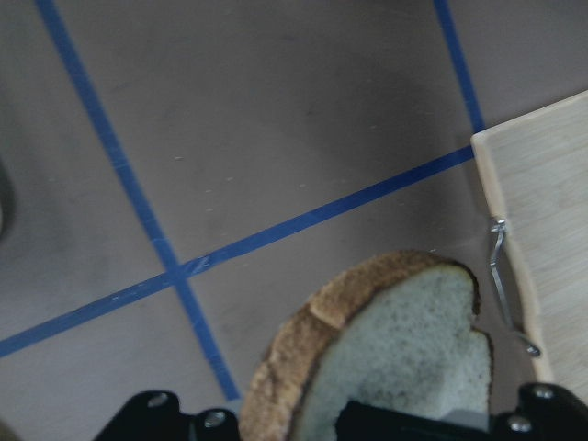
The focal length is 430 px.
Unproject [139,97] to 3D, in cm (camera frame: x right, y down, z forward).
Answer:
(-9.5, -7.5, 26.0)

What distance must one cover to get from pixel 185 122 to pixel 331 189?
0.341 ft

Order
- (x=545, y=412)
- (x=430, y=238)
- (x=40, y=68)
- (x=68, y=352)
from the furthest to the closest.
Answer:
1. (x=430, y=238)
2. (x=68, y=352)
3. (x=40, y=68)
4. (x=545, y=412)

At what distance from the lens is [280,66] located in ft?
0.897

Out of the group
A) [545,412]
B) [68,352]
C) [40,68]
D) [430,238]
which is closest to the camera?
[545,412]

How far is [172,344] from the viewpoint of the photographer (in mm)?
283

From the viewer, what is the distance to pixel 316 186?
288mm

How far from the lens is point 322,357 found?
123 mm

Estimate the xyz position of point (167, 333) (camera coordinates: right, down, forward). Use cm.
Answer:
(-8.5, 7.4, 28.2)

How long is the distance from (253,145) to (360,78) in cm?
8.5

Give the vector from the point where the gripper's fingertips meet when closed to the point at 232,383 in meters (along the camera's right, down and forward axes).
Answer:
(-0.055, 0.055, 0.134)

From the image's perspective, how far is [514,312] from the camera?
32.7cm

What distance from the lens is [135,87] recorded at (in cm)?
25.9

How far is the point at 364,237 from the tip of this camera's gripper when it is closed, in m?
0.151

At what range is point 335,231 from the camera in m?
0.295

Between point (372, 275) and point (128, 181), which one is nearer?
point (372, 275)

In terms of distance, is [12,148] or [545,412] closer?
[545,412]

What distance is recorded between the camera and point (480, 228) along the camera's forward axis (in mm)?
316

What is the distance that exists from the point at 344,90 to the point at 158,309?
7.44 inches

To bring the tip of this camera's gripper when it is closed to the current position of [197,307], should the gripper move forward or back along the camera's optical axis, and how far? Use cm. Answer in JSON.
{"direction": "forward", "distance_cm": 12.3}

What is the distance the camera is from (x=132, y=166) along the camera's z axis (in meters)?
0.265

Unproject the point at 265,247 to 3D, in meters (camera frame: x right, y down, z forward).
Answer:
(-0.021, 0.018, 0.287)

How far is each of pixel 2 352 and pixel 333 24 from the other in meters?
0.295

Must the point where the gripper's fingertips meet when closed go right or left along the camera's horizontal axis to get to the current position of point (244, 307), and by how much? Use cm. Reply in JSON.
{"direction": "left", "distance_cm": 4.6}

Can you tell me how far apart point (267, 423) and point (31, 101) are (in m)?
0.237

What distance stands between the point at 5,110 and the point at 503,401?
1.322 feet

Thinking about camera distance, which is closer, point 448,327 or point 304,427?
point 304,427
